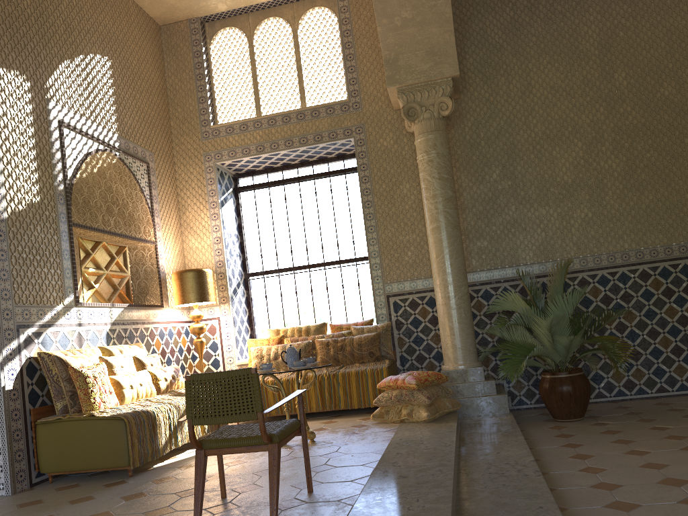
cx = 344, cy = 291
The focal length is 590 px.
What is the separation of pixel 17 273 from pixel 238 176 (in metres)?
6.08

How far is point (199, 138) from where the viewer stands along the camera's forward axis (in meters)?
11.9

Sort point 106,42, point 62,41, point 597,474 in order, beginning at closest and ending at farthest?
point 597,474
point 62,41
point 106,42

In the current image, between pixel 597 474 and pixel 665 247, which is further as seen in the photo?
pixel 665 247

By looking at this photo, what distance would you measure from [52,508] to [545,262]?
8.33 m

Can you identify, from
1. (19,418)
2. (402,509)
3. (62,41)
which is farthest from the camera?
(62,41)

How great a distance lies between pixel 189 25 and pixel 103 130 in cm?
375

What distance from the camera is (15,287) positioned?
23.7ft

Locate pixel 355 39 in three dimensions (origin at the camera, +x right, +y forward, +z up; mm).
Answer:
(223, 11304, 4774)

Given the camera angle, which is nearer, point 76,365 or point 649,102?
point 76,365

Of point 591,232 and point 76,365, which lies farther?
point 591,232

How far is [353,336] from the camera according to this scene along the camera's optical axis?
10452 millimetres

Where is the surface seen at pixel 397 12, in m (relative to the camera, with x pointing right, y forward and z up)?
(0.86, 9.56, 4.48)

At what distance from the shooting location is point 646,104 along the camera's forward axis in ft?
33.6

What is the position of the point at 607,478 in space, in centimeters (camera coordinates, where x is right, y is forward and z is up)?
(262, 592, -187)

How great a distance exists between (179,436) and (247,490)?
2588 millimetres

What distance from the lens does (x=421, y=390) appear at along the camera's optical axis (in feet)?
27.6

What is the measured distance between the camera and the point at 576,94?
10471mm

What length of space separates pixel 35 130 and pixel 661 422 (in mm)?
9363

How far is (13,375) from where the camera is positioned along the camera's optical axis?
701 cm

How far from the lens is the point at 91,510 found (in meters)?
5.65

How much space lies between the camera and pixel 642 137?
10224 mm

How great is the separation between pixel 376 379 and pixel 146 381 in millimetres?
3550
